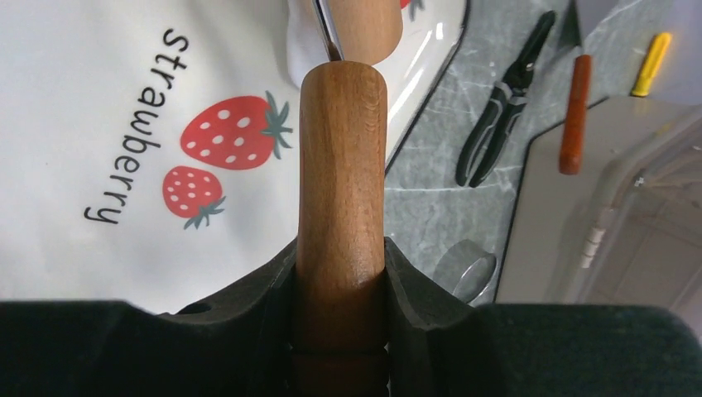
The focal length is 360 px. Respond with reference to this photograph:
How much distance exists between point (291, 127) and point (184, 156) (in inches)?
2.60

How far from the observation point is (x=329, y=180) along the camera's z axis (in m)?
0.107

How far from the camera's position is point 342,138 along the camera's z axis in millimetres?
109

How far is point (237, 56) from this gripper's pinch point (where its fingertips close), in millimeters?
118

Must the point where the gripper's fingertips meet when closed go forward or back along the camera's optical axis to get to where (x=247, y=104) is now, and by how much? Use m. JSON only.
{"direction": "forward", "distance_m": 0.057}

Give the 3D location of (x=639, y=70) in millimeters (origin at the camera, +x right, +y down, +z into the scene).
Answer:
(394, -176, 497)

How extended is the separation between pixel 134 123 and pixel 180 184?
0.041 m

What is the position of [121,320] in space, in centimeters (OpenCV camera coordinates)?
(-2.2, 1.2, 3.3)

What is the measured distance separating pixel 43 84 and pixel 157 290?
0.439 feet

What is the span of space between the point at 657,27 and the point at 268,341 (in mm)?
623

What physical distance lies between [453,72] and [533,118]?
0.159 meters

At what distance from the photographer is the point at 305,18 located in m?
0.196

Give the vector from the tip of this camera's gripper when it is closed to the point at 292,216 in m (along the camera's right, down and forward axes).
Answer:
(-0.042, -0.004, 0.116)

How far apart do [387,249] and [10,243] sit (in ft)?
0.607

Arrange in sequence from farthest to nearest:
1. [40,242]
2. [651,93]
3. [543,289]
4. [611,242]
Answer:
[651,93]
[543,289]
[611,242]
[40,242]

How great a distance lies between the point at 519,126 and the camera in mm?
390

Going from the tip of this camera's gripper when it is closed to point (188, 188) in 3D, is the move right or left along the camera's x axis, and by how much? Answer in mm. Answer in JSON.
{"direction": "left", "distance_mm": 94}

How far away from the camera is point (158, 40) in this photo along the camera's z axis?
0.168 meters

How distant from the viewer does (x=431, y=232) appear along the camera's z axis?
39.0 cm

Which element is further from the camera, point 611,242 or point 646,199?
point 611,242

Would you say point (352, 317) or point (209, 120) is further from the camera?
point (209, 120)

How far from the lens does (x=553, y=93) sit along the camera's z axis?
0.398 m

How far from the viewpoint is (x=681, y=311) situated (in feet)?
1.142

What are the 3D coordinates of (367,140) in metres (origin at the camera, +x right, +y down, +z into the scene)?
(0.003, -0.018, 0.111)

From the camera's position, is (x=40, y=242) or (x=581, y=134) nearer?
(x=40, y=242)

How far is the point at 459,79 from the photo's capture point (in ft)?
0.987

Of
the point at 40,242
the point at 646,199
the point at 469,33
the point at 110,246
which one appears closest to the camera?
the point at 40,242
